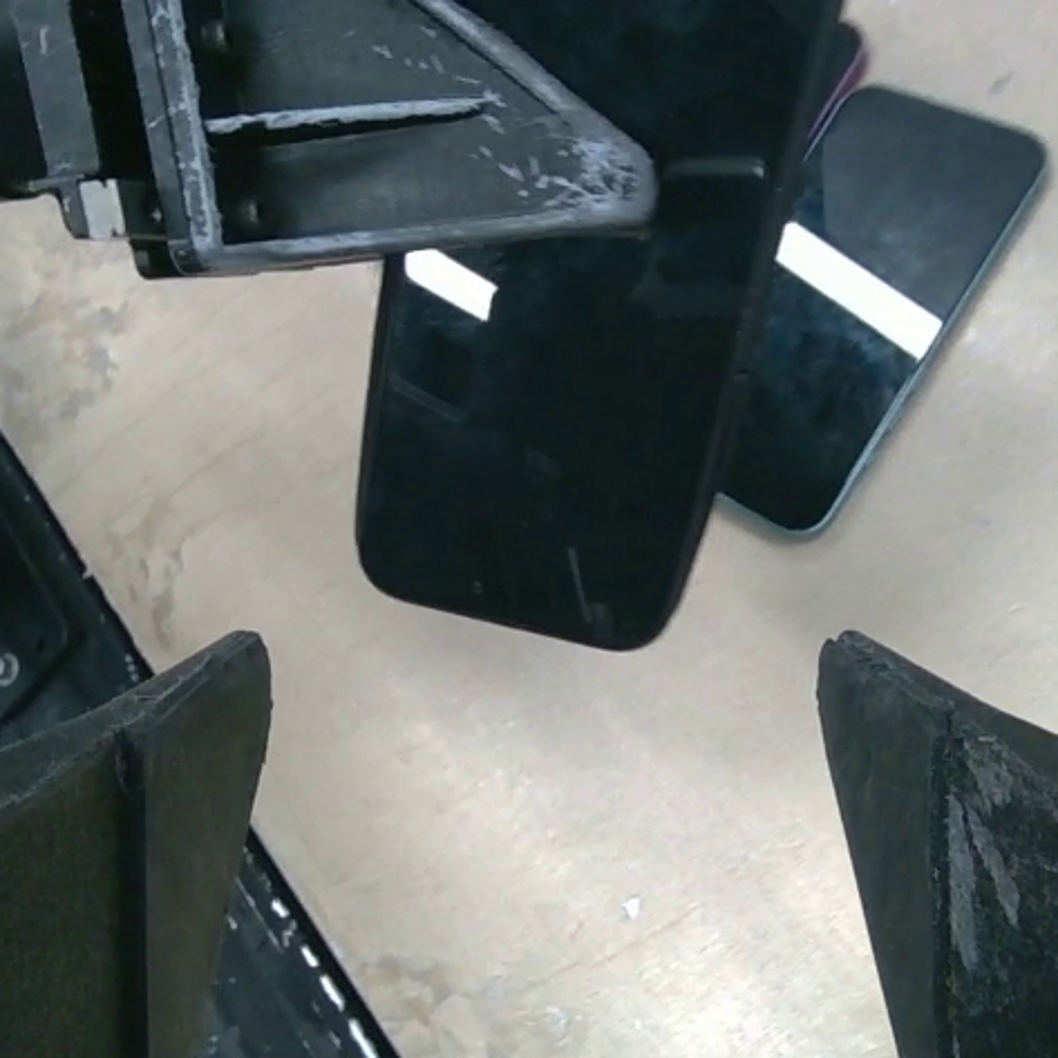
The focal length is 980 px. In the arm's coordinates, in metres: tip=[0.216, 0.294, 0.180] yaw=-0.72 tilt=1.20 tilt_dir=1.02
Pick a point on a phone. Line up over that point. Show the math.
Phone: at (922, 173)
Spot straight below the gripper: (769, 734)
Gap right in the picture: about 0.062 m
Gap up in the picture: about 0.173 m
Picture right, in the arm's axes = (cos(yaw), sin(yaw)) = (cos(-0.72), sin(-0.72)) = (0.752, -0.659)
Picture up, in the arm's axes = (-sin(yaw), cos(yaw)) = (0.659, 0.752)
Move = gap right * picture right + gap up * picture up = 0.062 * (0.752, -0.659) + 0.173 * (0.659, 0.752) = (0.161, 0.089) m
New position = tip + move = (0.216, 0.294) + (0.161, 0.089) = (0.377, 0.383) m
Distance to move = sqrt(0.161^2 + 0.089^2) = 0.184 m
Lined up already (within 0.02 m)? 0.184 >= 0.02, so no
